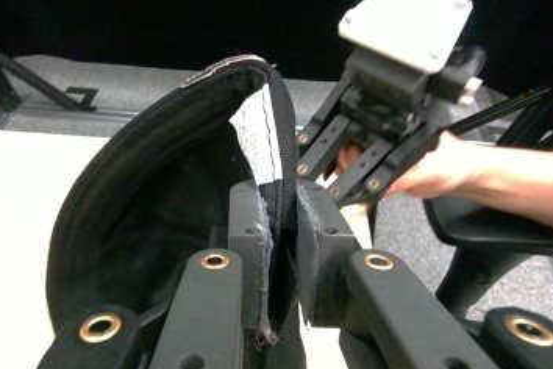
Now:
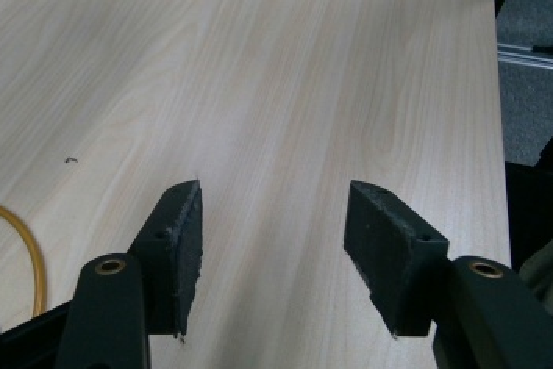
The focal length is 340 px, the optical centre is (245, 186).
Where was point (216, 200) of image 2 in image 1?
out of view
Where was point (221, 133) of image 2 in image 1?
out of view
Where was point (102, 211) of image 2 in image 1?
out of view
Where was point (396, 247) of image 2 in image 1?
on the gripper
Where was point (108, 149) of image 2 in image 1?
out of view
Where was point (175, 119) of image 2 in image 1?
out of view
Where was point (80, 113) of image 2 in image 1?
out of view
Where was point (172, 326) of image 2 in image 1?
on the gripper
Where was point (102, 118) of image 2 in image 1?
out of view
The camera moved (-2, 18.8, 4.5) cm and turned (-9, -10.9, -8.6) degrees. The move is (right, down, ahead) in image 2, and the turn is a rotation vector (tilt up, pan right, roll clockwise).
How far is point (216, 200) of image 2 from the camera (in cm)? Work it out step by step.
Same point in image 1: out of view, so can't triangulate
Estimated depth ~ 20.4 cm
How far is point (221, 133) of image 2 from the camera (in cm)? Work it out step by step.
Same point in image 1: out of view, so can't triangulate
Estimated depth ~ 22.9 cm
